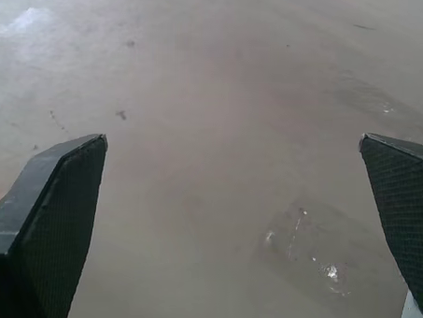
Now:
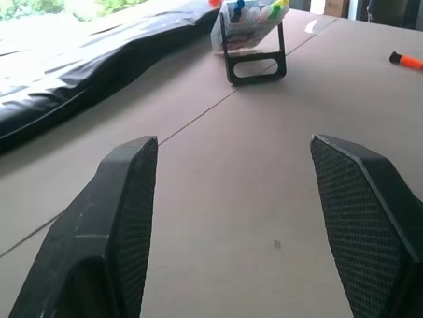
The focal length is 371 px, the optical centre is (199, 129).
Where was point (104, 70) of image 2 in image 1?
out of view
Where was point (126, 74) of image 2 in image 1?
out of view
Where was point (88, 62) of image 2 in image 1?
out of view
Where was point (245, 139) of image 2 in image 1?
out of view
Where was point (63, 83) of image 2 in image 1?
out of view
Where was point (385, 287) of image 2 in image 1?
on the gripper
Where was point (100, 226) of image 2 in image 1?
on the gripper
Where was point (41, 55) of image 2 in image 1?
out of view
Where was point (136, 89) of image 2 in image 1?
out of view
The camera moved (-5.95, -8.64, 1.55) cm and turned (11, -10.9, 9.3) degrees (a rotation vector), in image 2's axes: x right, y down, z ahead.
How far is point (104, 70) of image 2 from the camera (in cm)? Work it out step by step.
In image 1: out of view, so can't triangulate
Estimated depth ≈ 42.3 cm
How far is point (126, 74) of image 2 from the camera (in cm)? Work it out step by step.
In image 1: out of view, so can't triangulate
Estimated depth ≈ 46.5 cm
